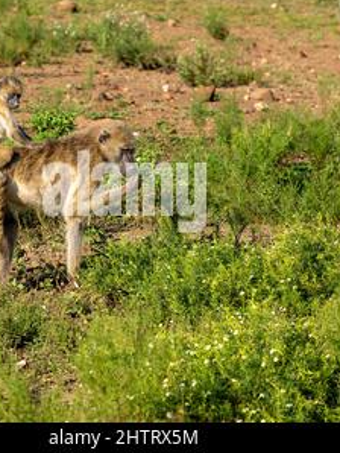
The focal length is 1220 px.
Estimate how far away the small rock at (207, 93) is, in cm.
1308.6
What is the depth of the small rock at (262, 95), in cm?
1326.6
